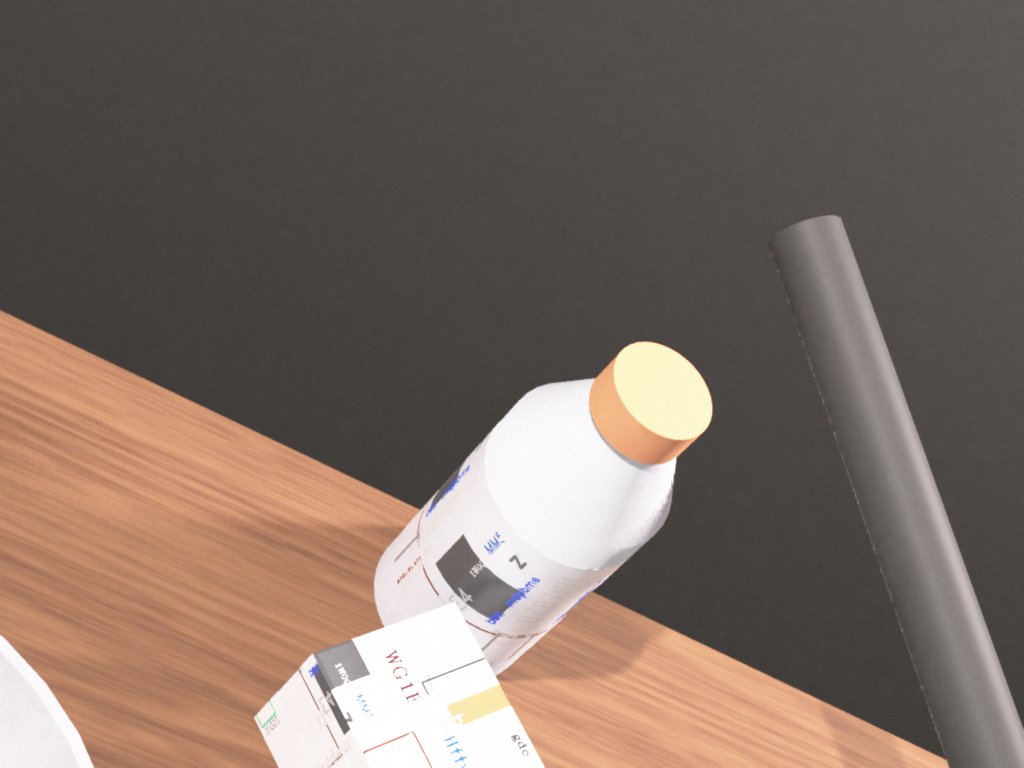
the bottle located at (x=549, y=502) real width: 2 inches
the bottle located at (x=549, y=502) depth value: 19 inches
